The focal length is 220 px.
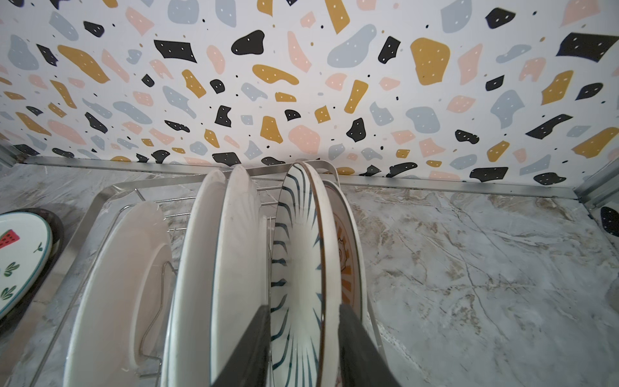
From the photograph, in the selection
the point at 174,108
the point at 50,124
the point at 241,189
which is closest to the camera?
the point at 241,189

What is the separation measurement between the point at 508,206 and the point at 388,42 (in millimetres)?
318

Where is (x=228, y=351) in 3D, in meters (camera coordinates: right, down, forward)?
(-0.038, 0.075, 0.108)

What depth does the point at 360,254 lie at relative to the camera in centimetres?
13.8

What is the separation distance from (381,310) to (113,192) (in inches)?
14.76

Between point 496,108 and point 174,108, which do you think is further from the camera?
point 174,108

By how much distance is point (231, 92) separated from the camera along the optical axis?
343 mm

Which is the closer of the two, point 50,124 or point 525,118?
point 525,118

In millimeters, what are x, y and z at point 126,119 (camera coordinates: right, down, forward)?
(-336, -128, 407)

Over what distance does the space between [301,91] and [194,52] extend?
0.16 m

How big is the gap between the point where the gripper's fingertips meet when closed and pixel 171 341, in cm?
6.6

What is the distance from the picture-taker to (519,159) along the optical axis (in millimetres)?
363

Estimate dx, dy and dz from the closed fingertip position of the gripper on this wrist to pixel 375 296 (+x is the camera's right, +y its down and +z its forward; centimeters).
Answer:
(9.5, 8.1, 19.6)

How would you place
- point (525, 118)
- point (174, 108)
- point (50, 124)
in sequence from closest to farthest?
1. point (525, 118)
2. point (174, 108)
3. point (50, 124)

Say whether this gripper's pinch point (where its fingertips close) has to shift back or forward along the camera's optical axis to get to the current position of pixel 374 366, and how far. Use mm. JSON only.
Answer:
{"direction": "back", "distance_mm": 33}

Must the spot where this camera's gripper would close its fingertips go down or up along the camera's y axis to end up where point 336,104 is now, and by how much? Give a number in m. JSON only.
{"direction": "up", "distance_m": 0.178}

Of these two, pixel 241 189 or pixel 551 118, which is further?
pixel 551 118

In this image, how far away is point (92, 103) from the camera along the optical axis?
0.39m

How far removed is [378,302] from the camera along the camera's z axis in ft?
0.94

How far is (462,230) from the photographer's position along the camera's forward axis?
0.34m

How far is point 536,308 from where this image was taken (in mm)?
271

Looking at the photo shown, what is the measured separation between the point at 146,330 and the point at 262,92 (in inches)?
12.09

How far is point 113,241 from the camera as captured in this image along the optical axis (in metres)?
0.16

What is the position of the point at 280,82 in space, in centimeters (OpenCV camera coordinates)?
(-3.6, -15.3, 32.1)

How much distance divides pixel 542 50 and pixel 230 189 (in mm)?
375

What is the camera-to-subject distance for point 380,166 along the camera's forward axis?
16.39 inches

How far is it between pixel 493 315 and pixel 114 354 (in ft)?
1.27
